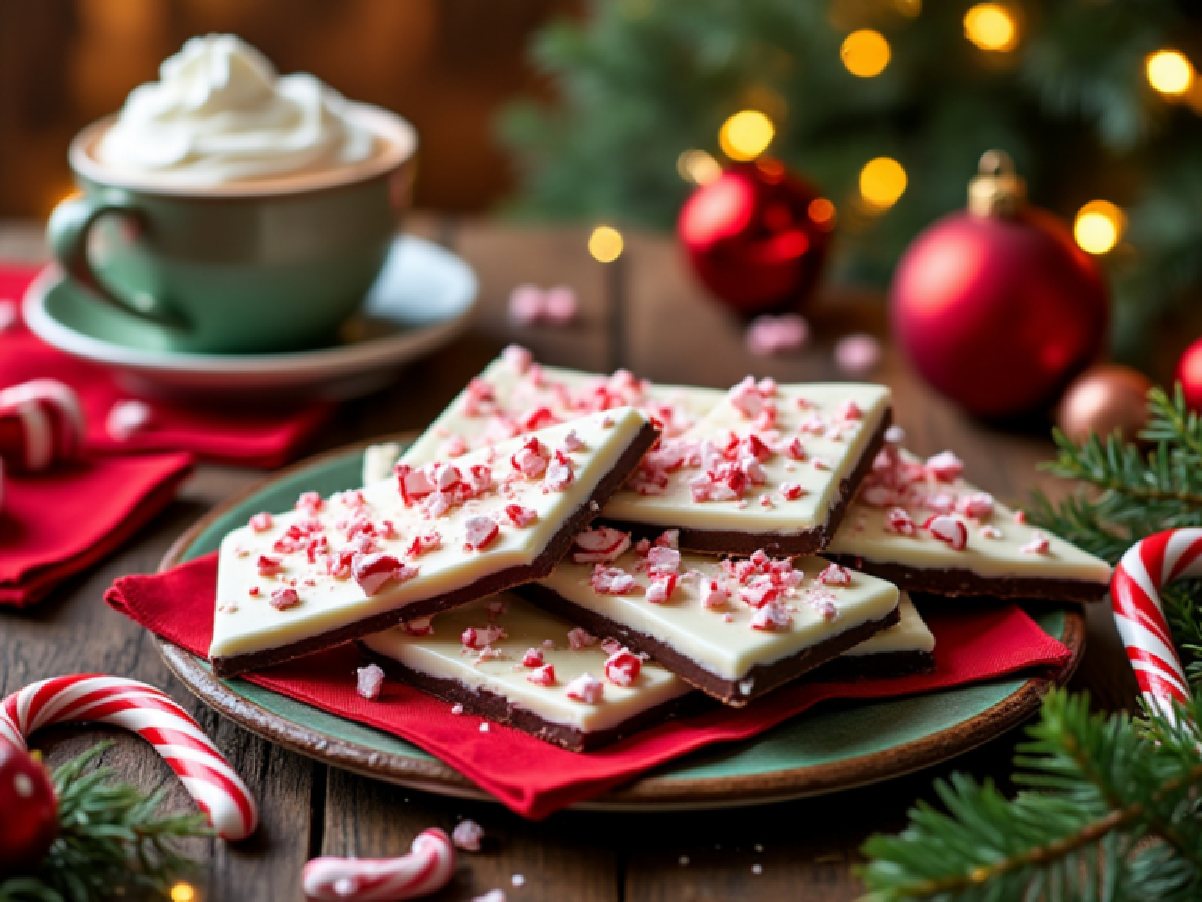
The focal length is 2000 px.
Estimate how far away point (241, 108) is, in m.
0.666
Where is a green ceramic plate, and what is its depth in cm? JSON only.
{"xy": [678, 783], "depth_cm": 46.2}
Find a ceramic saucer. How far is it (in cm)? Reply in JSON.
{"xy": [321, 373], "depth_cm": 66.6}
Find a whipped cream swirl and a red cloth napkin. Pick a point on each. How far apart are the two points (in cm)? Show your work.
Whipped cream swirl: pixel (230, 119), depth ~ 66.3 cm
Red cloth napkin: pixel (536, 758), depth ~ 47.4 cm
Offset across the image ~ 21.2 cm
Depth offset = 66.3 - 47.4 = 18.9 cm
Straight-line distance = sqrt(offset across the image**2 + depth offset**2) = sqrt(21.2**2 + 18.9**2) = 28.4 cm
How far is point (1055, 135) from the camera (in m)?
0.937
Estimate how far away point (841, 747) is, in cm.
47.6
